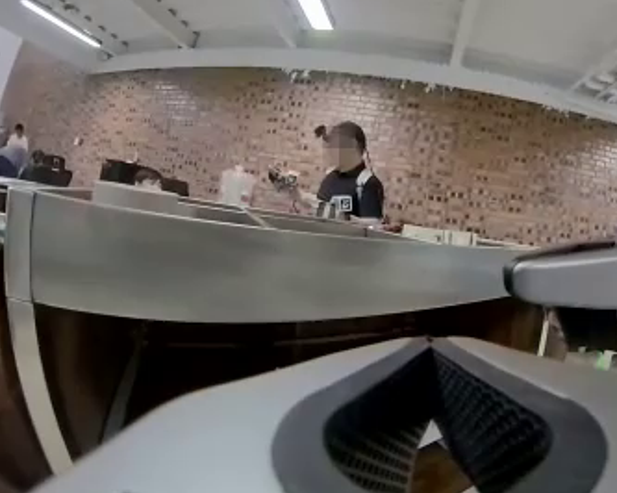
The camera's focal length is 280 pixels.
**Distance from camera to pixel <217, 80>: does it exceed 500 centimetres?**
no

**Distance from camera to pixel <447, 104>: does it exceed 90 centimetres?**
yes

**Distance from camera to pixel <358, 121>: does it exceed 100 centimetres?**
yes

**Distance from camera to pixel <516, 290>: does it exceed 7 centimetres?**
yes

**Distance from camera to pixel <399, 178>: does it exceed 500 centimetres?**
no

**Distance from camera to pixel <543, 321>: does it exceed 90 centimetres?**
no

